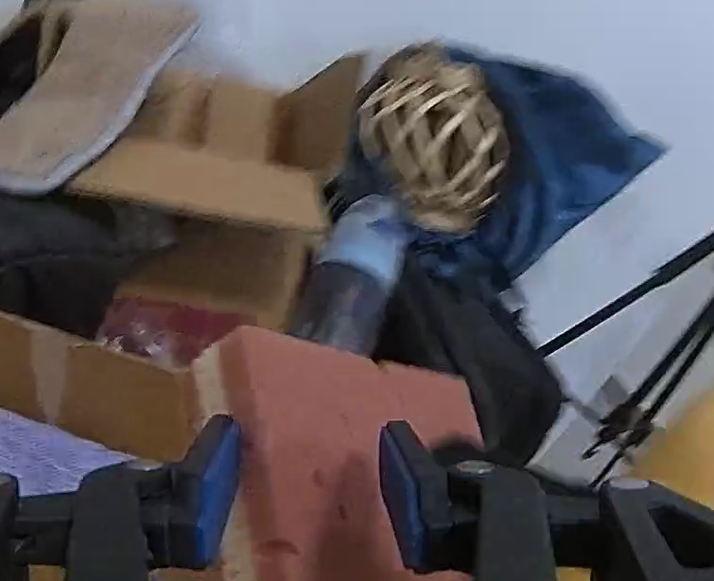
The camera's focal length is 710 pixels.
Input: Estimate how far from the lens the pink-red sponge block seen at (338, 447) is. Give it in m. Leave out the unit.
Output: 0.160
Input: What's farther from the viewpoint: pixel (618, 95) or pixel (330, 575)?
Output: pixel (618, 95)
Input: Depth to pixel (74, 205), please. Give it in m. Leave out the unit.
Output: 0.395
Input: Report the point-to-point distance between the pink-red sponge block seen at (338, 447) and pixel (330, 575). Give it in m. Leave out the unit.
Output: 0.031
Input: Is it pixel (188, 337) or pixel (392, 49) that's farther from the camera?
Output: pixel (392, 49)
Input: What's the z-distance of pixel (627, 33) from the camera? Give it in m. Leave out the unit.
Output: 0.968
